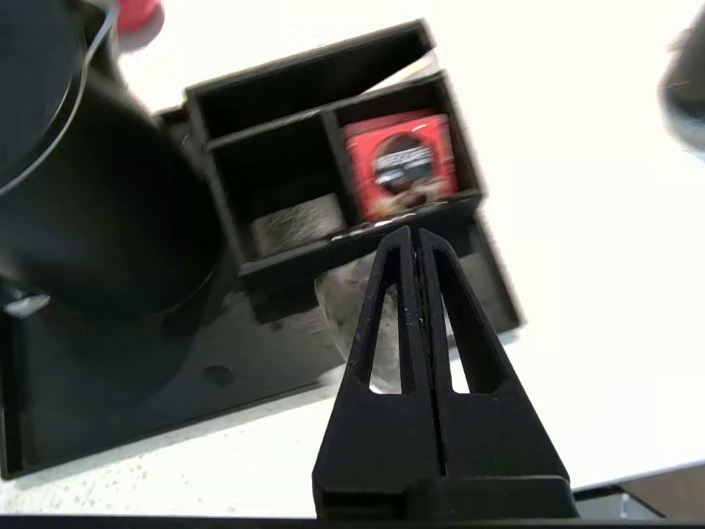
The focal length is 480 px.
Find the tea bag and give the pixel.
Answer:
(350, 294)

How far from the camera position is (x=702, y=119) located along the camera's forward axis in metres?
0.371

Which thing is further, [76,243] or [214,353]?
[214,353]

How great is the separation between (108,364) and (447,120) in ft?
0.965

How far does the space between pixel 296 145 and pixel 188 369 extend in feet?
0.578

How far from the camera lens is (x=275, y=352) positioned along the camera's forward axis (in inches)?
13.56

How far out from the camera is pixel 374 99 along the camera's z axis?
1.031 feet

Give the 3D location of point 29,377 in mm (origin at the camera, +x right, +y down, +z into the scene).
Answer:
(-229, 80, 343)

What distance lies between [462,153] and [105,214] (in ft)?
0.700

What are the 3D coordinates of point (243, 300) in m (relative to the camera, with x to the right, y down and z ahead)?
(-0.080, 0.027, 0.355)

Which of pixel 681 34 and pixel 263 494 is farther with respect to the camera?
pixel 681 34

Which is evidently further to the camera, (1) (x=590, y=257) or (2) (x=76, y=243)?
(1) (x=590, y=257)

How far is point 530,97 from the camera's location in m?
0.399

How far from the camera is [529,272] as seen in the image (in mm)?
355

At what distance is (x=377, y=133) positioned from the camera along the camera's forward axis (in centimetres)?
33.2

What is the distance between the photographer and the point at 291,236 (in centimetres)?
36.2

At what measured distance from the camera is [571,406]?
12.83 inches

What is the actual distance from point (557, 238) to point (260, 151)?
0.232 meters
